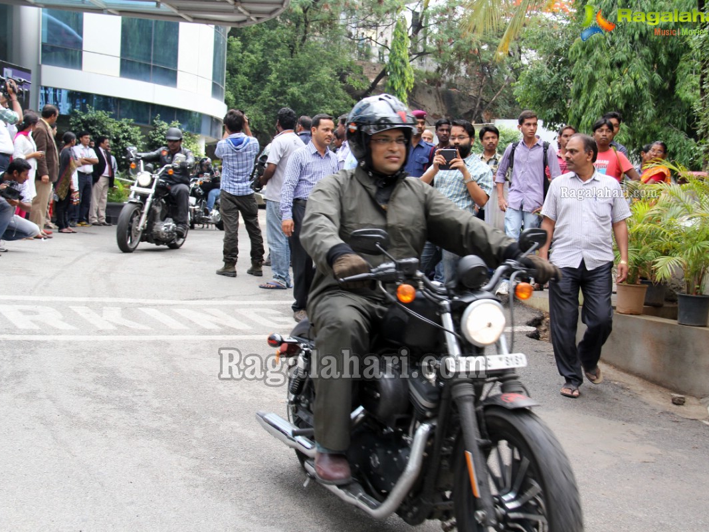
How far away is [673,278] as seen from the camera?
289 inches

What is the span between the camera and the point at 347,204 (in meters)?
3.76

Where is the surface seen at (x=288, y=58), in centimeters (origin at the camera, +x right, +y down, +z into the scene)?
(-349, -1086, 4140)

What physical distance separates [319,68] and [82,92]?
17.6 metres

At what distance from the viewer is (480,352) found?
3.05 m

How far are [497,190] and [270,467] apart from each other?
6.27 m

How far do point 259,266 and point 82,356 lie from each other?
490 centimetres

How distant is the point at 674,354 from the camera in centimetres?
647

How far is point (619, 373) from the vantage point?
6.98 meters

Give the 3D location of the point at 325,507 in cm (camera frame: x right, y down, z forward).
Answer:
(-14, 117, 384)

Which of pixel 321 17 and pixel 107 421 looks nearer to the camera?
pixel 107 421

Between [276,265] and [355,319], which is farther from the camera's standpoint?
[276,265]

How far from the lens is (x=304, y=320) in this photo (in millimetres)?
4185

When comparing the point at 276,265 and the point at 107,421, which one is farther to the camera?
the point at 276,265

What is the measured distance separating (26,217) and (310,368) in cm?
1090

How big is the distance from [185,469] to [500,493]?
6.13 ft

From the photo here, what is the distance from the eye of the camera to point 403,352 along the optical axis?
11.0 feet

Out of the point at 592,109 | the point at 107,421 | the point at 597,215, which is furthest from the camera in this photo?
the point at 592,109

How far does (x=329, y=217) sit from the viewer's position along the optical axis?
3.59 meters

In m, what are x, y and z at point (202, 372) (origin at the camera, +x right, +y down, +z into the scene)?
(-1.16, 0.81, 5.99)

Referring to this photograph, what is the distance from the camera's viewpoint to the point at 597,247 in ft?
19.7

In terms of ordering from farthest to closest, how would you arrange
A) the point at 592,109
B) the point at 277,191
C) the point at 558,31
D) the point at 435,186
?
the point at 558,31
the point at 592,109
the point at 277,191
the point at 435,186

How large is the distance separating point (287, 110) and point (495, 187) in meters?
3.49
